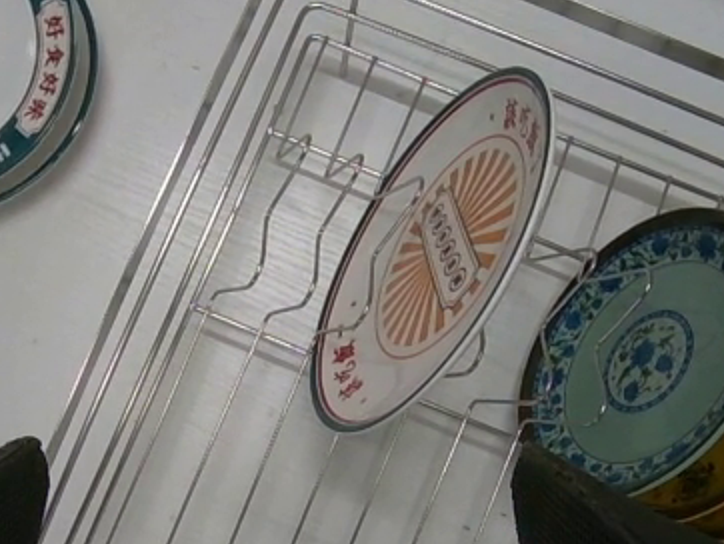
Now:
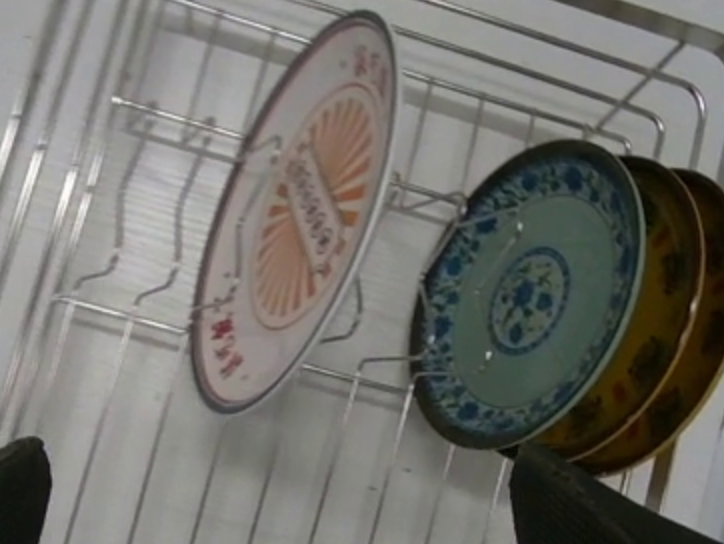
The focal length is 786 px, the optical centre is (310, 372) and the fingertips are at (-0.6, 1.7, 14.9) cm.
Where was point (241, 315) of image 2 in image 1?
[364, 342]
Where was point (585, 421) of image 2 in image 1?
[694, 485]
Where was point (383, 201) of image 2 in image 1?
[523, 246]
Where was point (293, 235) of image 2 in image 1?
[425, 271]
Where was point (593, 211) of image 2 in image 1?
out of view
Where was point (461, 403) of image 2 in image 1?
[567, 453]
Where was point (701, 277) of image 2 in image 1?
out of view
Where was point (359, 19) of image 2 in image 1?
[513, 74]
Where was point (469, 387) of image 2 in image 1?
[577, 438]
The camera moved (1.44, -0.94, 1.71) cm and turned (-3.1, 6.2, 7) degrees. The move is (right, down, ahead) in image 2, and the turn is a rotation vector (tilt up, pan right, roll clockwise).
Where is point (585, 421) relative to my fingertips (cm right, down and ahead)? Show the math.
In image 1: (694, 485)
Lens distortion: small
Corrected for the turn = (694, 485) rotated by (3.1, -6.2, -7) degrees = (600, 398)
Shift in y = 398 - 421 = -23 px
Pixels from centre = 398 - 372 = 26 px
Depth = (focal length × move down - pixels from centre × move ahead) / shift = (786 × (-0.94) - 26 × 1.71) / (-23) = (-738.84 - 44.46) / (-23) = -783.3 / (-23) = 34.1 cm
Right of the camera = (x - centre x) × depth / focal length = (585 - 310) × 34.1 / 786 = 11.9 cm
Down from the camera = (y - centre y) × depth / focal length = (421 - 372) × 34.1 / 786 = 2.1 cm
Offset = (right, down, depth) - fingertips = (11.9, 2.1, 34.1) - (-0.6, 1.7, 14.9) = (12.5, 0.4, 19.2) cm
Would the fingertips close on that exact spot? no
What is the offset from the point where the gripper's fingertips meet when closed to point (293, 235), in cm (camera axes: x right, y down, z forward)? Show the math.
In image 1: (425, 271)
Lens distortion: small
Corrected for the turn = (425, 271) rotated by (3.1, -6.2, -7) degrees = (324, 220)
Shift in x = 324 - 293 = 31 px
Pixels from centre = 324 - 310 = 14 px
Depth = (focal length × move right - pixels from centre × move ahead) / shift = (786 × 1.44 - 14 × 1.71) / 31 = (1131.84 - 23.94) / 31 = 1107.9 / 31 = 35.7 cm
Right of the camera = (x - centre x) × depth / focal length = (293 - 310) × 35.7 / 786 = -0.8 cm
Down from the camera = (y - centre y) × depth / focal length = (235 - 372) × 35.7 / 786 = -6.2 cm
Offset = (right, down, depth) - fingertips = (-0.8, -6.2, 35.7) - (-0.6, 1.7, 14.9) = (-0.2, -7.9, 20.8) cm
Would the fingertips close on that exact spot? no
